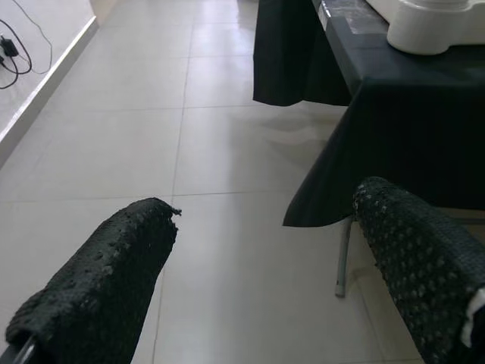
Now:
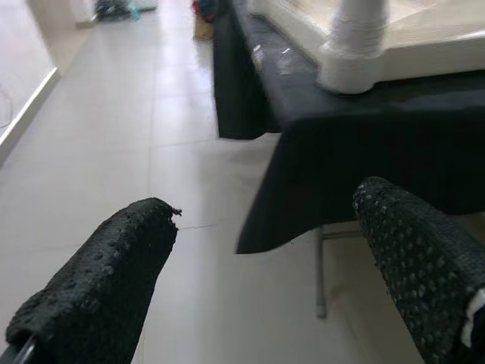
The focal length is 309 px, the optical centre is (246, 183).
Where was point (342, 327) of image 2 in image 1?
[360, 309]
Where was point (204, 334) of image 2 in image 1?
[221, 297]
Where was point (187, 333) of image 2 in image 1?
[206, 293]
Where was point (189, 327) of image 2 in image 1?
[208, 288]
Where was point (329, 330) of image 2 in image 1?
[346, 310]
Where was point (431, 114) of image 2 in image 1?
out of view
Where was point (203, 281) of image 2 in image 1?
[225, 246]
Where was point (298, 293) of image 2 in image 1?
[319, 270]
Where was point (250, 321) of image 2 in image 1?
[268, 290]
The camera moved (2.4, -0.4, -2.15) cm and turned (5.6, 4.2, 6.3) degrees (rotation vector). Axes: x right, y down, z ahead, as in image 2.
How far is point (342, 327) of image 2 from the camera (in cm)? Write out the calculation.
Match in image 1: (360, 309)
Lens distortion: small
Without the rotation = (360, 309) rotated by (-5.6, -4.2, -6.3) degrees = (354, 329)
Parallax in x = 354 - 342 = 12 px
Pixels from centre = 354 - 246 = 108 px
Depth = (focal length * move right - pixels from centre * move ahead) / parallax = (309 * 2.4 - 108 * (-2.15)) / 12 = (741.6 - (-232.2)) / 12 = 973.8 / 12 = 81.1 cm
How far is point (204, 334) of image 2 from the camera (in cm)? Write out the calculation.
Match in image 1: (221, 297)
Lens distortion: small
Without the rotation = (221, 297) rotated by (-5.6, -4.2, -6.3) degrees = (212, 337)
Parallax in x = 212 - 204 = 8 px, too small to triangulate
Depth by eye ~ 80.6 cm
